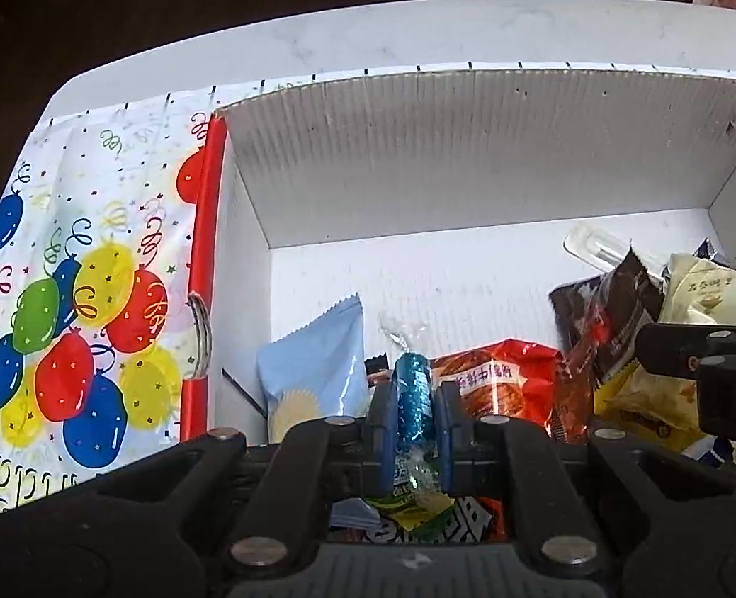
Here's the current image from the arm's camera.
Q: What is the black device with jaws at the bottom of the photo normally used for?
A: It is used to grip and pick up objects.
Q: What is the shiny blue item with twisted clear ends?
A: A wrapped candy
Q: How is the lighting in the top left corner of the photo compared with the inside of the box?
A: Much darker
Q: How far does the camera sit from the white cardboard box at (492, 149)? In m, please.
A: About 0.241 metres
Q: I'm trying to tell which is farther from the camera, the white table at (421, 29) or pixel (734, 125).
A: The white table at (421, 29)
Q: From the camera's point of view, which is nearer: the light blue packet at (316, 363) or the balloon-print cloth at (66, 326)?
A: The light blue packet
